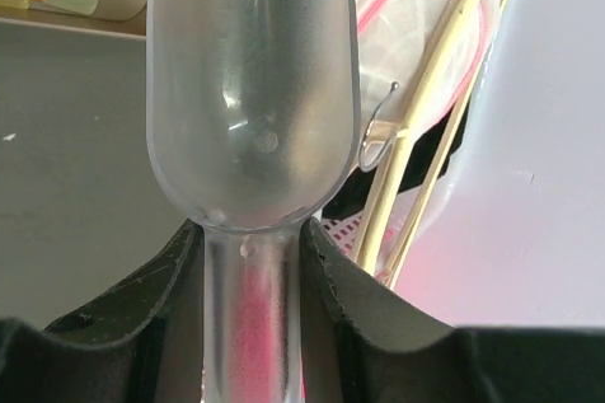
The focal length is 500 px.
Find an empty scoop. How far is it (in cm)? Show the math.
Location: (253, 65)
Edges: (149, 153), (355, 153)
Size in the image = 355 − 149 = 206 px
Real size ≈ 5.6 cm
Depth = focal length × real size ÷ size in the image = 500 × 5.6 ÷ 206 = 13.6 cm
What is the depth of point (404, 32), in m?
0.33
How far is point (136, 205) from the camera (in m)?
0.35
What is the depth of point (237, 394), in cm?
12.3
